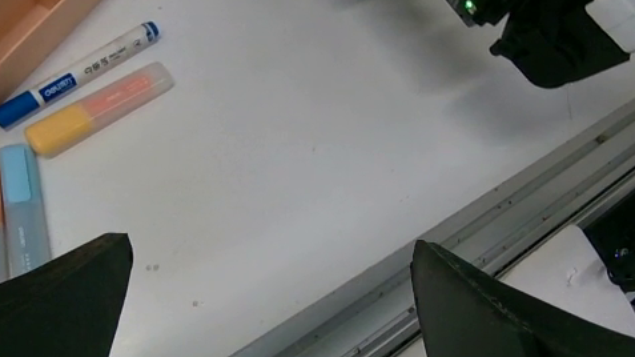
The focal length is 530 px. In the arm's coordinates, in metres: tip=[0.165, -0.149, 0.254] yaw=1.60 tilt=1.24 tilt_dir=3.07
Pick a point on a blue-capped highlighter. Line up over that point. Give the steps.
Blue-capped highlighter: pixel (27, 237)
Where the gripper would land: (185, 325)
Error right in the image: about -0.112 m
Error up in the image: about 0.052 m
Image right, in the arm's axes = (cos(yaw), sin(yaw)) = (cos(1.60), sin(1.60)) = (-0.029, 1.000)
Image up, in the arm's axes = (-sin(yaw), cos(yaw)) = (-1.000, -0.029)
Move = error right * image right + error up * image up = -0.112 * (-0.029, 1.000) + 0.052 * (-1.000, -0.029) = (-0.049, -0.114) m
Goal = tip + move = (0.165, -0.149) + (-0.049, -0.114) = (0.116, -0.263) m
Length of the move = sqrt((-0.049)^2 + (-0.114)^2) = 0.124 m
Already lined up (within 0.02 m)? 0.124 >= 0.02, so no
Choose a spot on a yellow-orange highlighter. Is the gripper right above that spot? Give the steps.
Yellow-orange highlighter: pixel (109, 104)
Where the gripper would land: (185, 325)
Error right in the image: about -0.069 m
Error up in the image: about 0.159 m
Image right, in the arm's axes = (cos(yaw), sin(yaw)) = (cos(1.60), sin(1.60)) = (-0.029, 1.000)
Image up, in the arm's axes = (-sin(yaw), cos(yaw)) = (-1.000, -0.029)
Move = error right * image right + error up * image up = -0.069 * (-0.029, 1.000) + 0.159 * (-1.000, -0.029) = (-0.157, -0.074) m
Goal = tip + move = (0.165, -0.149) + (-0.157, -0.074) = (0.008, -0.223) m
Length of the move = sqrt((-0.157)^2 + (-0.074)^2) = 0.174 m
Lined up (within 0.02 m)? 0.174 >= 0.02, so no
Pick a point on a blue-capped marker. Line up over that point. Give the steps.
Blue-capped marker: pixel (143, 37)
Where the gripper would land: (185, 325)
Error right in the image: about -0.052 m
Error up in the image: about 0.222 m
Image right, in the arm's axes = (cos(yaw), sin(yaw)) = (cos(1.60), sin(1.60)) = (-0.029, 1.000)
Image up, in the arm's axes = (-sin(yaw), cos(yaw)) = (-1.000, -0.029)
Move = error right * image right + error up * image up = -0.052 * (-0.029, 1.000) + 0.222 * (-1.000, -0.029) = (-0.220, -0.058) m
Goal = tip + move = (0.165, -0.149) + (-0.220, -0.058) = (-0.055, -0.207) m
Length of the move = sqrt((-0.220)^2 + (-0.058)^2) = 0.228 m
Already lined up (within 0.02 m)? 0.228 >= 0.02, so no
